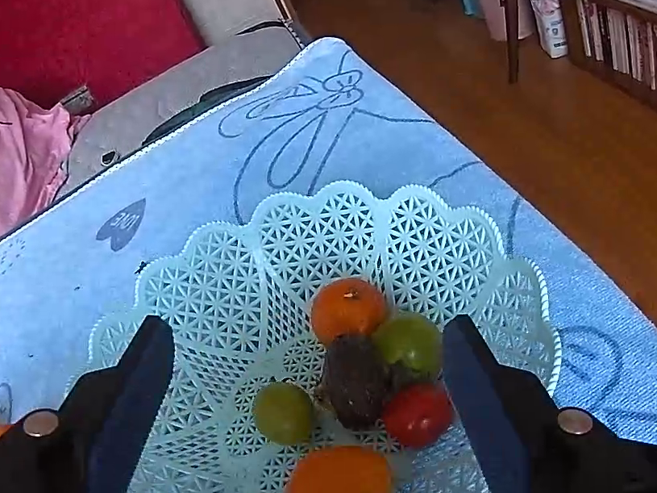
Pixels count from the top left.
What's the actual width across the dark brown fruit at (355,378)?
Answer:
Approximately 2.8 centimeters.
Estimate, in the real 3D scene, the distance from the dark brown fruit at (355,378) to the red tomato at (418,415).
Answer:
Approximately 3.0 centimeters.
